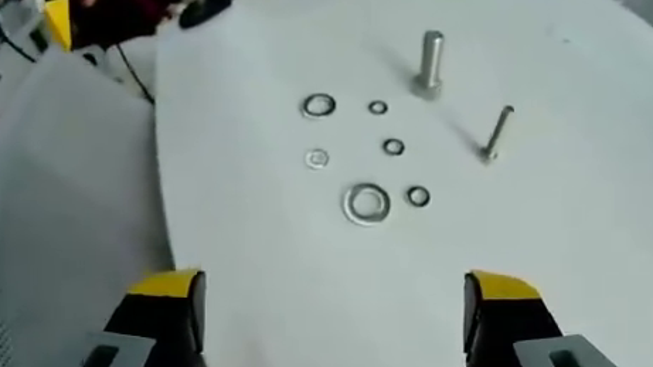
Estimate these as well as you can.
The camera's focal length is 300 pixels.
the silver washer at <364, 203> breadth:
3.5 centimeters
